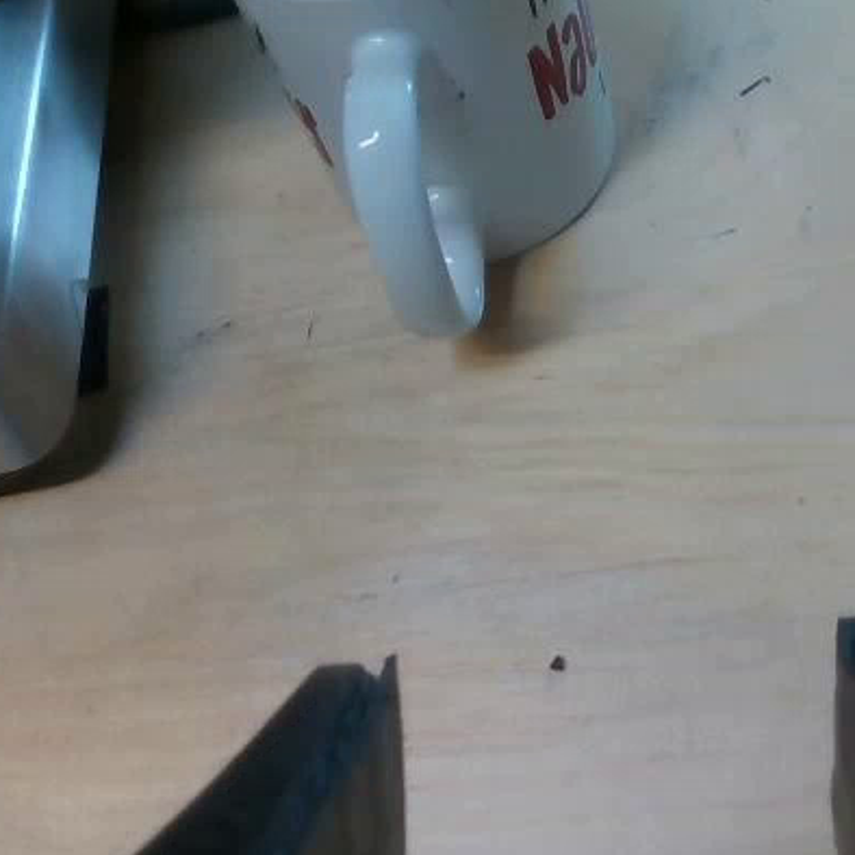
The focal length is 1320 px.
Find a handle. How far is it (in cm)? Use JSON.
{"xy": [422, 235], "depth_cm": 28.0}
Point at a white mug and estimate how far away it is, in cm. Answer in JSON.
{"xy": [422, 22], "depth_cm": 28.1}
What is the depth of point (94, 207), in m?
0.357
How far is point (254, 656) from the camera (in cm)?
30.6
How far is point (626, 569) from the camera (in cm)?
29.9
